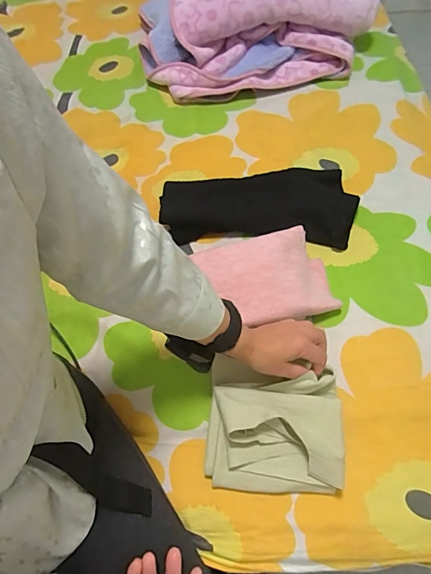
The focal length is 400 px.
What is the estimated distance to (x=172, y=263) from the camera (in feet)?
1.34

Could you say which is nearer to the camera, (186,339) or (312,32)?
(186,339)

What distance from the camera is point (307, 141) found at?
2.919 feet

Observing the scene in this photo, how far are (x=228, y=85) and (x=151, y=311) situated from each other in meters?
0.72

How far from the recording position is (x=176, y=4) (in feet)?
3.05

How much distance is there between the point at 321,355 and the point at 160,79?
0.78 metres

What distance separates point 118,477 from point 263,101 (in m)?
0.85

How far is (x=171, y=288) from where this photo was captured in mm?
411

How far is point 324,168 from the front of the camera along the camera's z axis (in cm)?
83.0

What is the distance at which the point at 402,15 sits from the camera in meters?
2.03

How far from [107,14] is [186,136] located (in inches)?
23.78

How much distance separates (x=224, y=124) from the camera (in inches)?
36.36

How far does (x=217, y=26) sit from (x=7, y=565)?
1037 mm

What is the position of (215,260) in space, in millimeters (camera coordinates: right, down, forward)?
(0, -42, 639)

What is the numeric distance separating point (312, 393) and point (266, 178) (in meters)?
0.44

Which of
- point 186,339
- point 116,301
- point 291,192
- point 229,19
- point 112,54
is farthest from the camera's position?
point 112,54

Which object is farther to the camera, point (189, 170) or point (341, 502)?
point (189, 170)

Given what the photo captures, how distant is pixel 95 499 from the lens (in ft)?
1.40

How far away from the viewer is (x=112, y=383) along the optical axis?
2.026ft

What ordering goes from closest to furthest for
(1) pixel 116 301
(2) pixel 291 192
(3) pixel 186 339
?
(1) pixel 116 301, (3) pixel 186 339, (2) pixel 291 192

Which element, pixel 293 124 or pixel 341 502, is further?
pixel 293 124

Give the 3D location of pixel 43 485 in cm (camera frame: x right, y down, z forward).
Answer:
(-16.5, 19.1, 37.8)

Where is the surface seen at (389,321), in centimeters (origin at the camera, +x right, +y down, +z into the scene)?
(28.3, 5.7, 66.0)
